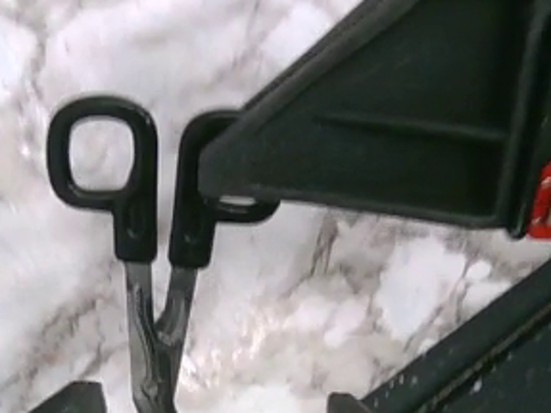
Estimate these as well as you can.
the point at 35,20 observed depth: 30 centimeters.
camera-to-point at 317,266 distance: 34 centimeters.
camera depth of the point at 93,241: 30 centimeters.
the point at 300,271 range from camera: 34 centimeters.
